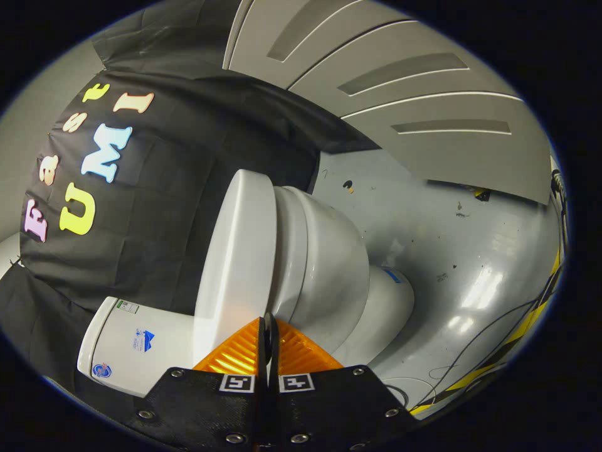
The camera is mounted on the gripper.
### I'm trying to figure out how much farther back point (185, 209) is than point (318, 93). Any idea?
66.5 centimeters

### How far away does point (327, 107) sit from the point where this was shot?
30.7 centimeters

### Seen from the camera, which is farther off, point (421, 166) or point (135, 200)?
point (135, 200)

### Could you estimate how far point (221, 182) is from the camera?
99.6 centimeters

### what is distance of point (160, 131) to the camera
80.2 centimeters

